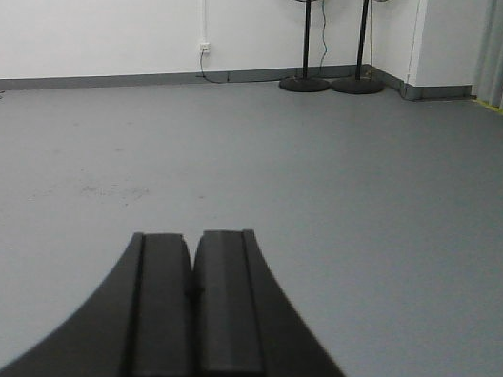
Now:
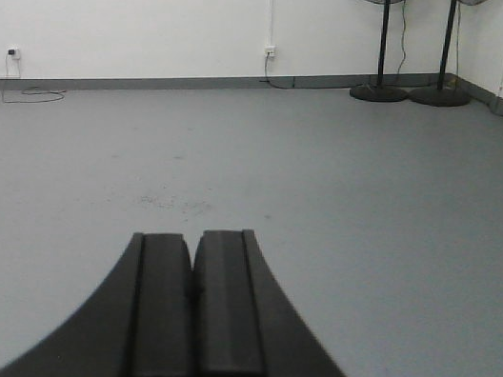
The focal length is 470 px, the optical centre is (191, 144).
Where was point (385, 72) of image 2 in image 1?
[309, 65]
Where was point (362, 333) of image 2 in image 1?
[282, 287]
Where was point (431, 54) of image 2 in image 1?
[348, 48]
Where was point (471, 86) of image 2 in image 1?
[384, 75]
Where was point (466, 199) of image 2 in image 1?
[375, 172]
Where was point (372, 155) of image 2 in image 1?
[297, 139]
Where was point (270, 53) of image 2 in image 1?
[204, 50]
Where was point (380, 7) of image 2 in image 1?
[303, 4]
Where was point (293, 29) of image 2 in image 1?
[225, 27]
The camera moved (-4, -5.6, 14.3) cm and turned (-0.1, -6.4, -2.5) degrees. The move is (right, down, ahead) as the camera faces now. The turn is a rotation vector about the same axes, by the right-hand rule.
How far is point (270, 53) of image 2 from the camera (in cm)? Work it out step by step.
Same point in image 1: (204, 50)
Lens distortion: small
Without the rotation = (204, 50) rotated by (0.1, 6.4, 2.5) degrees = (261, 50)
Disparity in x = 261 - 270 = -9 px, too small to triangulate
Estimated depth ≈ 361.8 cm
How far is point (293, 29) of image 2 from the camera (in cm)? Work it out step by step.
Same point in image 1: (225, 27)
Lens distortion: small
Without the rotation = (225, 27) rotated by (0.1, 6.4, 2.5) degrees = (284, 27)
Disparity in x = 284 - 293 = -9 px, too small to triangulate
Estimated depth ≈ 356.6 cm
